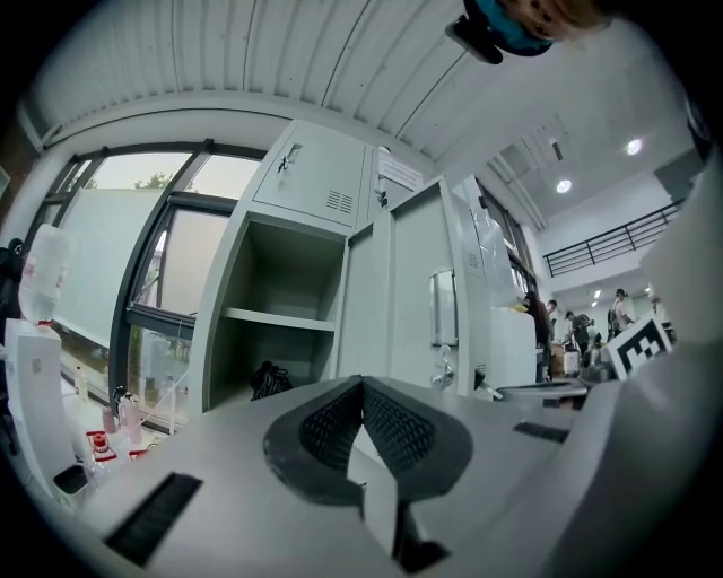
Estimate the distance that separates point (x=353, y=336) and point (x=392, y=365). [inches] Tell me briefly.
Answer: Roughly 4.3 inches.
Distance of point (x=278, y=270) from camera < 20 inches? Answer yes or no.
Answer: No.
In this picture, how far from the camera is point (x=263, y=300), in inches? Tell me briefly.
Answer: 25.4 inches.
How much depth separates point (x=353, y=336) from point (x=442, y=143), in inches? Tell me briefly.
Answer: Around 37.4 inches deeper.
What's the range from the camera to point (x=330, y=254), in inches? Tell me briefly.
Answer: Roughly 19.9 inches.
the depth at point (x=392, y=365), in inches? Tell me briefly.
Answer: About 8.9 inches.
